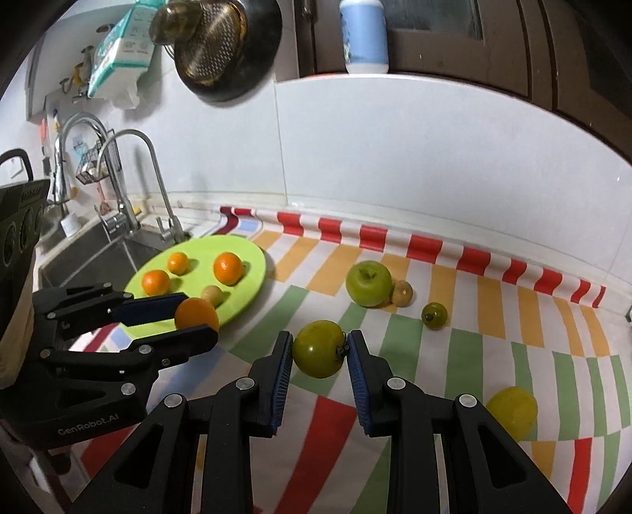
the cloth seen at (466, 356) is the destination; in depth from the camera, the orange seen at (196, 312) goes farther
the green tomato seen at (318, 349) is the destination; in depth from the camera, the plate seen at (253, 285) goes closer
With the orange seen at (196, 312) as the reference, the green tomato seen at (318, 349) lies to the right in the picture.
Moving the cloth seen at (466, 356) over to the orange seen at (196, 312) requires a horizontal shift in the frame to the left.
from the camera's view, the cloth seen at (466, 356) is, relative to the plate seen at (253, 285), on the right.
